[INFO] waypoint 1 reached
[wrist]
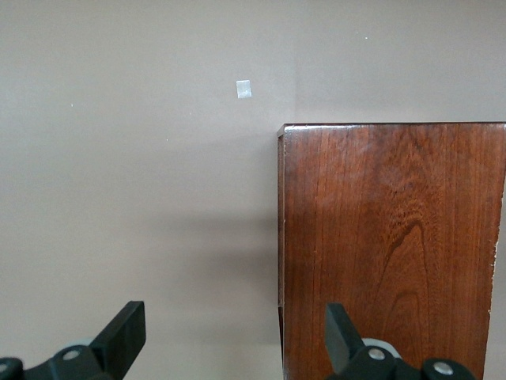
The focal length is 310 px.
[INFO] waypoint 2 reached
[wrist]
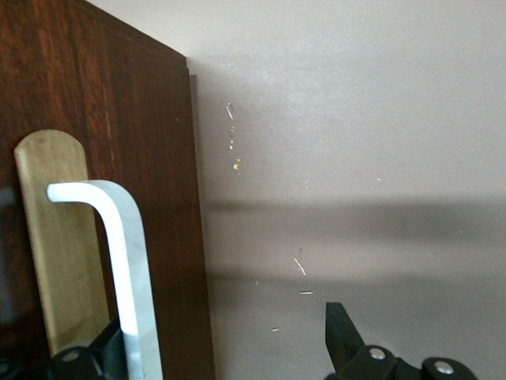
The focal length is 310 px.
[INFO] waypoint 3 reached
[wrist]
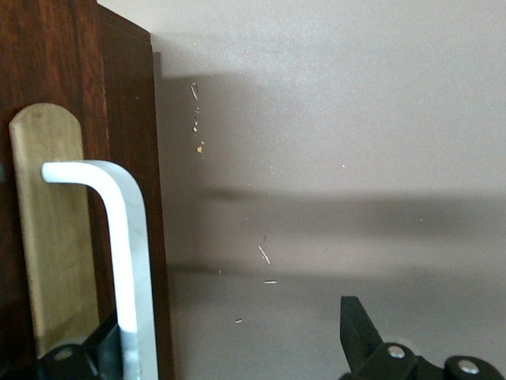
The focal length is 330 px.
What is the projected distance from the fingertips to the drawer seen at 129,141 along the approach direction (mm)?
74
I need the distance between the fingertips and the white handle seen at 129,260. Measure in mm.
69
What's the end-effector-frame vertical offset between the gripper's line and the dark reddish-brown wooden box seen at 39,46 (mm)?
up: 118
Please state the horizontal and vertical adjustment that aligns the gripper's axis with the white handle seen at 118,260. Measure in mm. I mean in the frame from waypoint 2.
left: 41, then up: 41
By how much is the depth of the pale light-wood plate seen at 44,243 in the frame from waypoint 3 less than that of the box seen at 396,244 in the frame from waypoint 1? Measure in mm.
241
